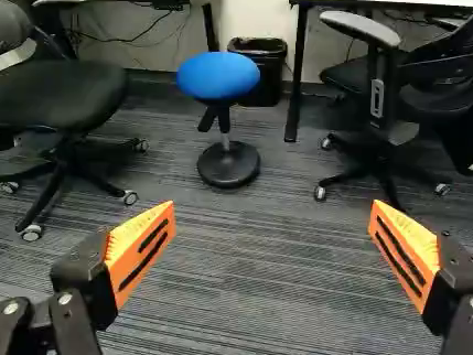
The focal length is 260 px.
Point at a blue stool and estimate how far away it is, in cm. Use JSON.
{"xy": [217, 77], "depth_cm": 93.3}
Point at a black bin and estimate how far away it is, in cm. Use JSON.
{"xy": [267, 52], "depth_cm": 162.5}
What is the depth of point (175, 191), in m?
1.290
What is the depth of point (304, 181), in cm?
134.4
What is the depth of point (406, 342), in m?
0.822
